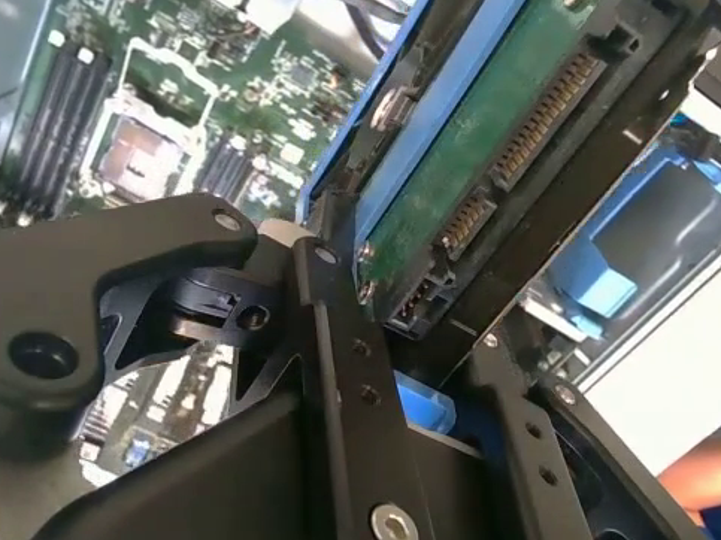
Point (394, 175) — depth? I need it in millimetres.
129 millimetres.
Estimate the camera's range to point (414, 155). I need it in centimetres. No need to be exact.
12 centimetres.
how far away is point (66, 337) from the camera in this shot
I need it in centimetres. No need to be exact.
7 centimetres.
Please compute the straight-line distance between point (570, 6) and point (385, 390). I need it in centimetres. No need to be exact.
7 centimetres.
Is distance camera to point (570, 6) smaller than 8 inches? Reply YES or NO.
YES.
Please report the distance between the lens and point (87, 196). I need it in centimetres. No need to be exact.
47 centimetres.
